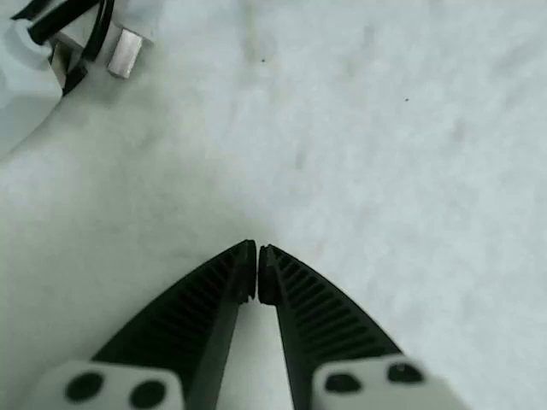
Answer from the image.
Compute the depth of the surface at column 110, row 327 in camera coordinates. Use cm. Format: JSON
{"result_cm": 13.5}

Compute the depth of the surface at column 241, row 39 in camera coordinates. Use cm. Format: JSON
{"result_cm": 14.2}

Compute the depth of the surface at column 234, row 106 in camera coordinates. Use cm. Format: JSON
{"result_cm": 14.0}

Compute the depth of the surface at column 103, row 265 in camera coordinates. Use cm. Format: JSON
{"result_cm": 13.6}

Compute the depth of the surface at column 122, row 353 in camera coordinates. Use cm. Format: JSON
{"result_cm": 8.4}

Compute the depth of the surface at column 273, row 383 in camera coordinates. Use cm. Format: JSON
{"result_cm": 13.1}

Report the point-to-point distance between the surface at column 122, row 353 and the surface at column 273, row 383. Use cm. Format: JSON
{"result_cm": 6.4}

